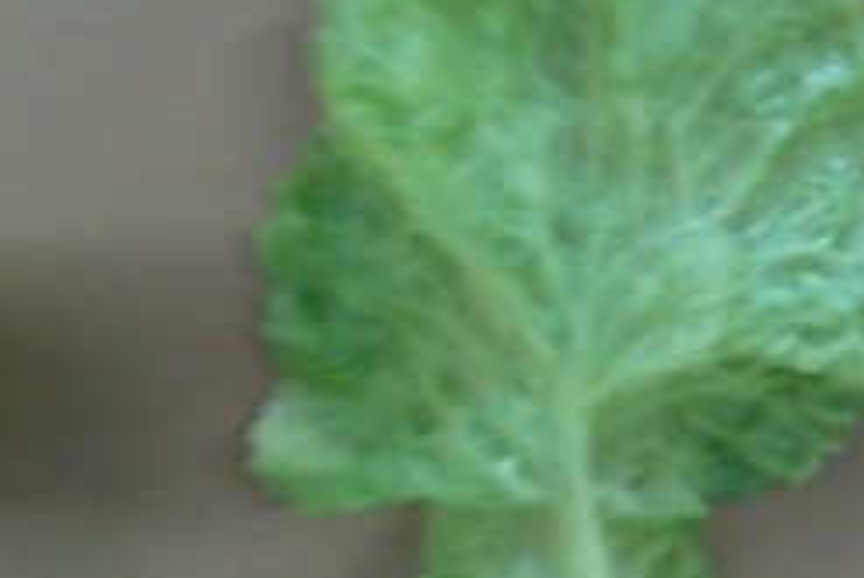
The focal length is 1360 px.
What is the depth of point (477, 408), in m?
0.219
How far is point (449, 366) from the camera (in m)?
0.219
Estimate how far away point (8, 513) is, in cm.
23.9
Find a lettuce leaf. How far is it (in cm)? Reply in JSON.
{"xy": [624, 218], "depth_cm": 21.4}
